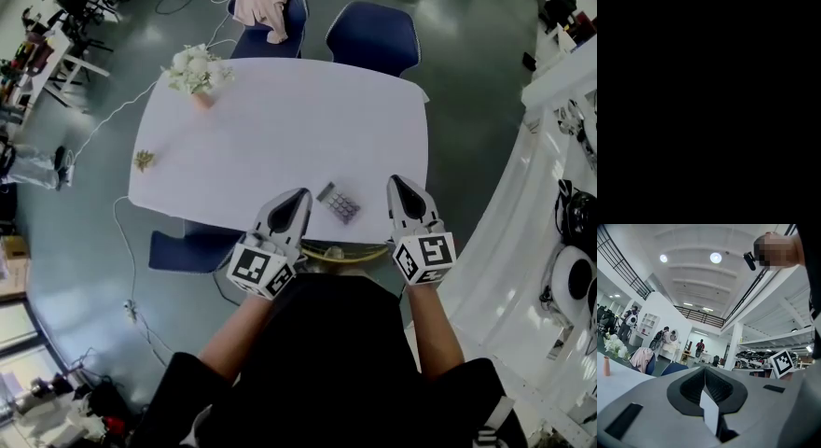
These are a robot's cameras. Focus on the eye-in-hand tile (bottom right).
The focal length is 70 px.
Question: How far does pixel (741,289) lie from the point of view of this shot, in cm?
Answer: Approx. 370.4 cm

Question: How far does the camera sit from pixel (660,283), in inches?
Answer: Approx. 135.3 in

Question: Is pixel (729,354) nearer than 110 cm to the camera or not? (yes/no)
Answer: No

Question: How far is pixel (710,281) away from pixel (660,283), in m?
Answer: Approx. 3.979 m

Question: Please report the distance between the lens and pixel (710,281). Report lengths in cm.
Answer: Approx. 435.0 cm

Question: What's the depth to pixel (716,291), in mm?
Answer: Approx. 5013 mm

